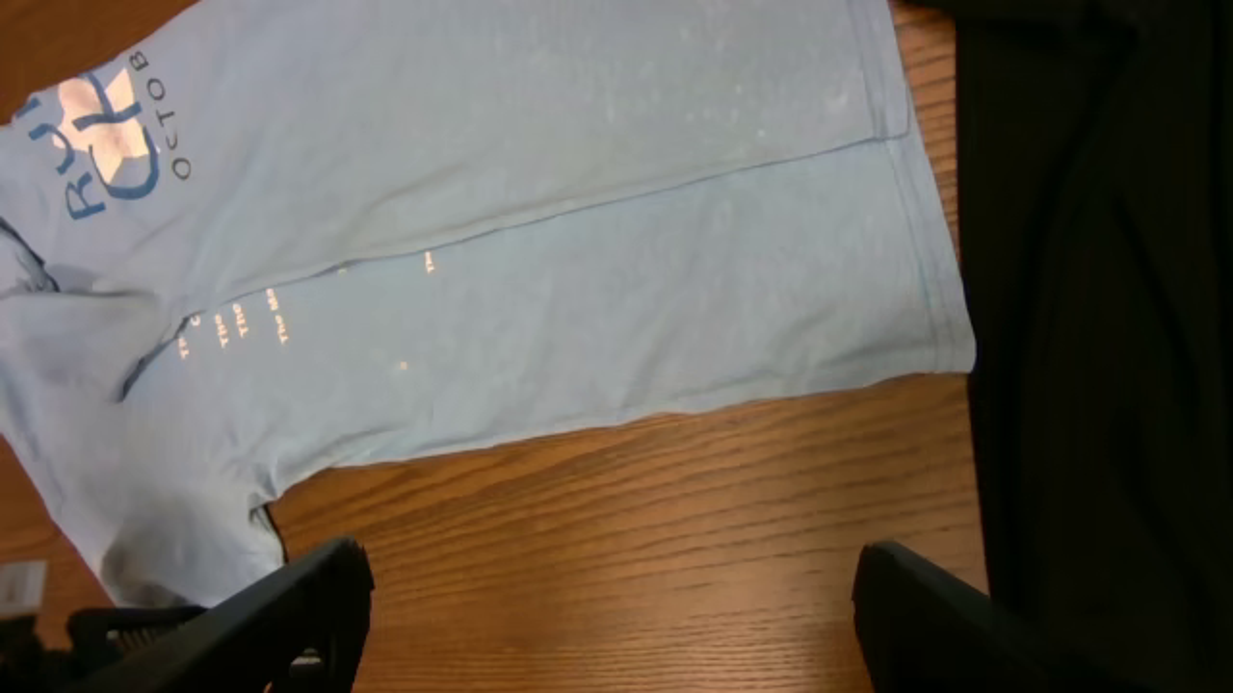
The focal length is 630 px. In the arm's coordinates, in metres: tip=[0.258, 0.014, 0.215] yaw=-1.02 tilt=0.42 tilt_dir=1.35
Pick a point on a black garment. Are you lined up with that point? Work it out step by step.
Black garment: pixel (1093, 77)
Where the gripper would land: (752, 353)
Offset right in the image ≈ 0.127 m
Offset up in the image ≈ 0.117 m
Image right, in the arm's axes = (cos(yaw), sin(yaw)) = (cos(-1.02), sin(-1.02)) = (0.523, -0.852)
Image up, in the arm's axes = (-sin(yaw), cos(yaw)) = (0.852, 0.523)
Move = offset right × image right + offset up × image up = 0.127 × (0.523, -0.852) + 0.117 × (0.852, 0.523) = (0.166, -0.047) m
Target = tip + move = (0.258, 0.014) + (0.166, -0.047) = (0.424, -0.033) m
Distance to move = √(0.166² + (-0.047)²) = 0.173 m
Lined up (within 0.02 m)? 0.173 ≥ 0.02, so no
